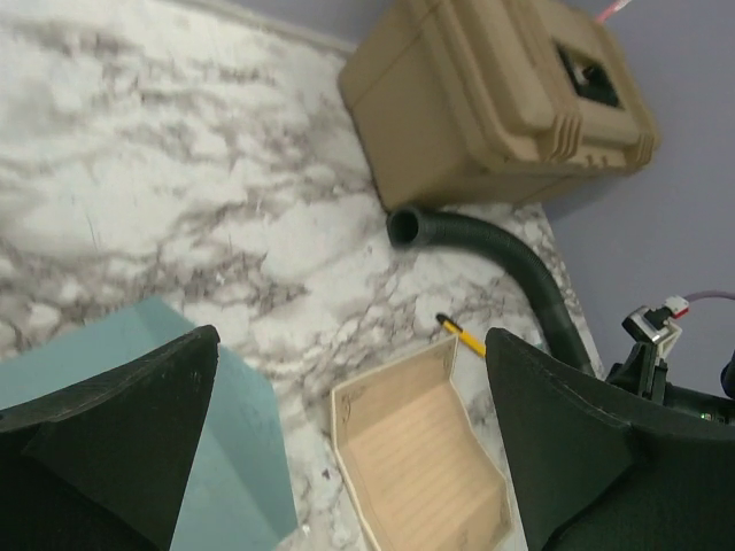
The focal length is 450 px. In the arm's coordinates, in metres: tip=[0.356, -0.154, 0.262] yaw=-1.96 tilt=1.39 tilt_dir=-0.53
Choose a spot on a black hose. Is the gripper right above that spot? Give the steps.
Black hose: pixel (415, 226)
Spot straight below the gripper: (152, 428)
Offset right in the picture ≈ 0.236 m
Offset up in the picture ≈ 0.248 m
Picture right, in the arm's axes = (cos(yaw), sin(yaw)) = (cos(-1.96), sin(-1.96)) = (-0.379, -0.925)
Picture up, in the arm's axes = (-sin(yaw), cos(yaw)) = (0.925, -0.379)
Move = offset right · picture right + offset up · picture up = 0.236 · (-0.379, -0.925) + 0.248 · (0.925, -0.379) = (0.140, -0.312) m
Goal = tip + move = (0.356, -0.154) + (0.140, -0.312) = (0.496, -0.466) m
Length of the move = √(0.140² + (-0.312)²) = 0.342 m
Lined up (within 0.02 m)? 0.342 ≥ 0.02, so no
